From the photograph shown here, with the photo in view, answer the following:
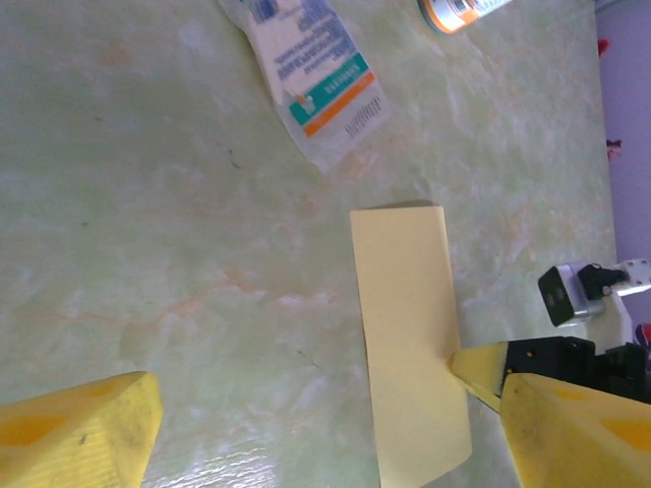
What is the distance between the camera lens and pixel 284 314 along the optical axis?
0.23m

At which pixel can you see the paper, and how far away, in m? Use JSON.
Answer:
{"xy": [407, 336], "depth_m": 0.288}

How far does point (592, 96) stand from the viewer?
57.7cm

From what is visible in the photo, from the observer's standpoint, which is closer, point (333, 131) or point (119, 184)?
point (119, 184)

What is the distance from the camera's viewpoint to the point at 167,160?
0.19 m

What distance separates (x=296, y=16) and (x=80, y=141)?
14.3 cm

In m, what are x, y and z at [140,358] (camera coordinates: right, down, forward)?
(-0.083, 0.052, 0.179)

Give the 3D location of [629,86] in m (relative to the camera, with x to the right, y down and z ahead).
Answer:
(0.476, -0.246, 0.621)

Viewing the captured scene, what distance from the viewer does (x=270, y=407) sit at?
21.6 centimetres

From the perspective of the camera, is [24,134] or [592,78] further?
[592,78]

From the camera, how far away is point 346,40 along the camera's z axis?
269 mm

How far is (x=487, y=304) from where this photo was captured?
0.36 m

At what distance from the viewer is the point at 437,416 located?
30.2 cm

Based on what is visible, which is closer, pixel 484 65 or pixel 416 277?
pixel 416 277

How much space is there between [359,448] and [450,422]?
0.313 ft

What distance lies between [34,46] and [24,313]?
0.11m

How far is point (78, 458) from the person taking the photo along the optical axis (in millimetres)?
66

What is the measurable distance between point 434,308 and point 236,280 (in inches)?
6.63
